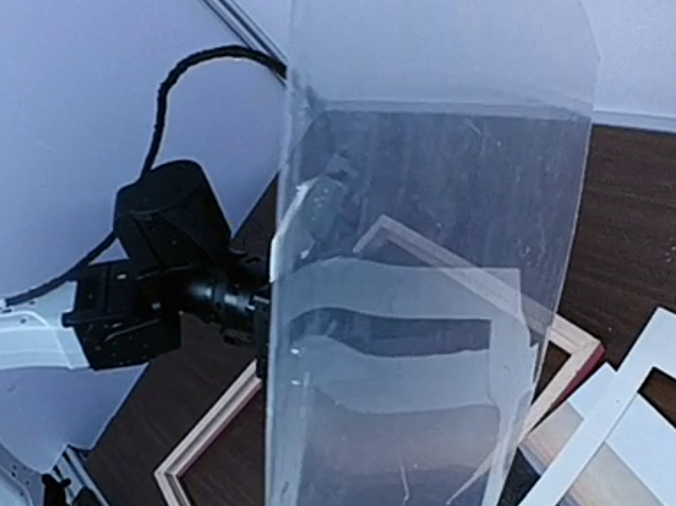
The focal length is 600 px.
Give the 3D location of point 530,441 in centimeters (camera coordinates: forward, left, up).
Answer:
(47.7, -16.7, -15.7)

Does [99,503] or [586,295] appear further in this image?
[99,503]

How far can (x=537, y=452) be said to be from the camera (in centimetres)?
46.8

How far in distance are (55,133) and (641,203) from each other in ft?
2.484

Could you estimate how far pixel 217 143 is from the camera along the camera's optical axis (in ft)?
3.187

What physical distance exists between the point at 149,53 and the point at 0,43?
0.771 feet

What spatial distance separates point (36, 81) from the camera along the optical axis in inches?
29.61

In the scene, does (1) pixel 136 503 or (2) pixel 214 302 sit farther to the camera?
(1) pixel 136 503

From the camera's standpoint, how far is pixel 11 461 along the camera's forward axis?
56.9 centimetres

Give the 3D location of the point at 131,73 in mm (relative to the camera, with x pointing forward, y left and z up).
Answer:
(850, 308, 280)

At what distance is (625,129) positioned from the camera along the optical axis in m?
0.612

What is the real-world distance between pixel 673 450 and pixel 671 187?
26.5cm

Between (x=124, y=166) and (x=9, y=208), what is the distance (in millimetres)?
190

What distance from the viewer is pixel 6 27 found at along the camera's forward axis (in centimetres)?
70.5

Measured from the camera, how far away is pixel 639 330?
48.1 cm

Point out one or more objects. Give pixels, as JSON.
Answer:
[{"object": "clear sheet", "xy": [413, 411]}]

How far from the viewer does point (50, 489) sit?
0.631 meters

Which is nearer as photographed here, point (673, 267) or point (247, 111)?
point (673, 267)
